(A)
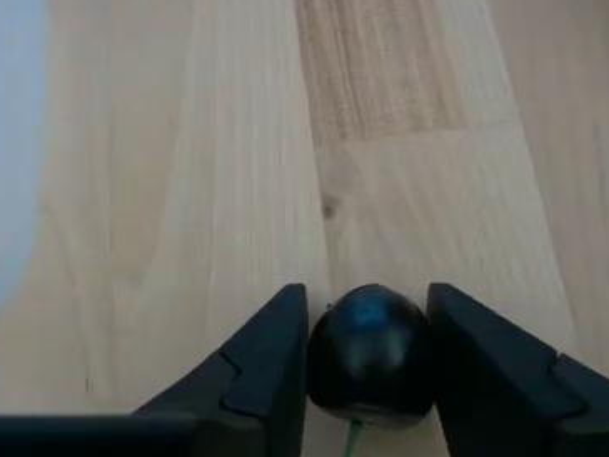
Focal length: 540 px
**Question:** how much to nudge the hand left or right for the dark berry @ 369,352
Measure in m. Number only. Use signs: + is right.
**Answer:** 0.001

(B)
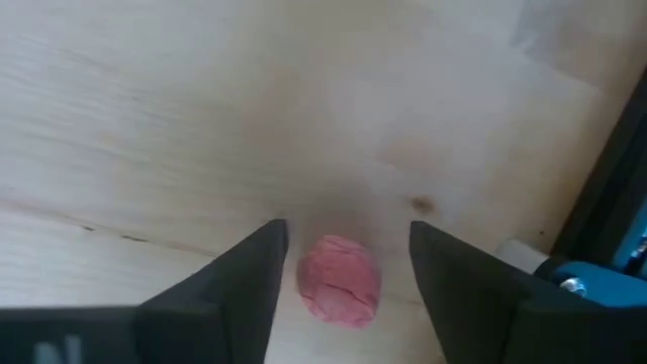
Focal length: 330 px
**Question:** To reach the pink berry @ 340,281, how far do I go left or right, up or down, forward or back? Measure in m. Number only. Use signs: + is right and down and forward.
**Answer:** [-0.006, 0.001, -0.022]

